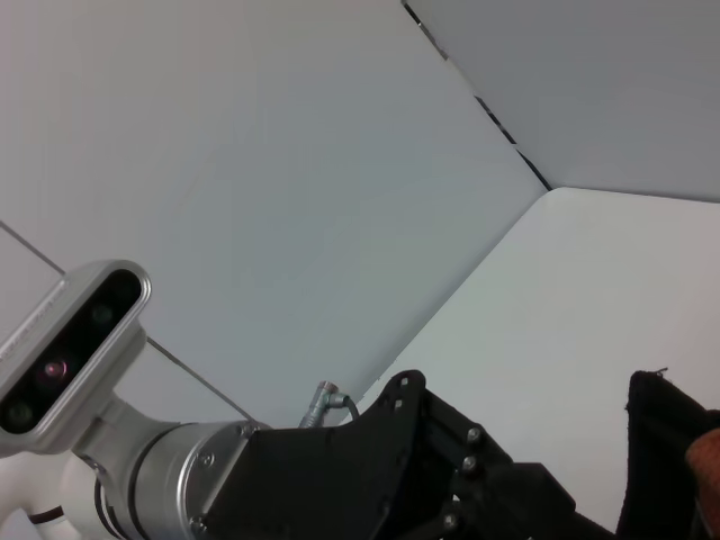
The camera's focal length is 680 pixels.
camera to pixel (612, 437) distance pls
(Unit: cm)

47.1

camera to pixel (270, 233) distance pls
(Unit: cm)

67.4

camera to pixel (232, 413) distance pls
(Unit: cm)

70.0

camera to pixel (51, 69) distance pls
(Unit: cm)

57.1

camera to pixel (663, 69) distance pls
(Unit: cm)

50.5

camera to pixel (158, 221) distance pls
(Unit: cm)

63.1

